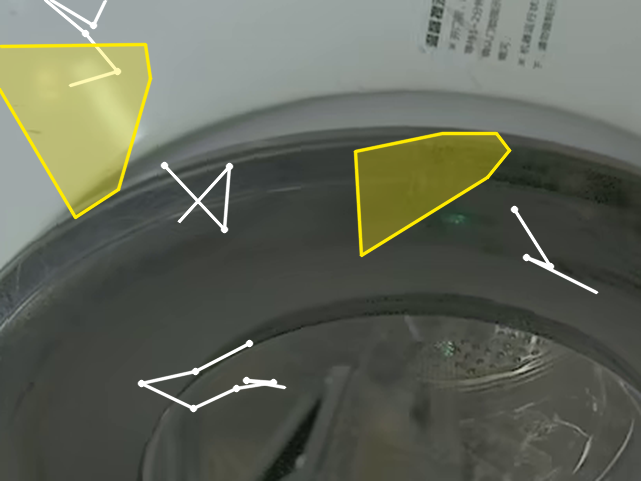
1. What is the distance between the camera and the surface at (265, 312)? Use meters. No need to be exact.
0.35m
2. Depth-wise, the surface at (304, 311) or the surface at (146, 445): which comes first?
the surface at (304, 311)
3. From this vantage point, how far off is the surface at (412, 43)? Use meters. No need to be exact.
0.31m
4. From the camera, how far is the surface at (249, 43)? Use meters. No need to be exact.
0.32m
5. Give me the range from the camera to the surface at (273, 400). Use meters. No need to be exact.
0.42m
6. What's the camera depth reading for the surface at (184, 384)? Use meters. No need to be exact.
0.38m
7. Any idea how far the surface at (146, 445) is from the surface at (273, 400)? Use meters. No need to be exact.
0.07m
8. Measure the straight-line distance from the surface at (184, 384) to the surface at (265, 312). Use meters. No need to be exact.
0.06m
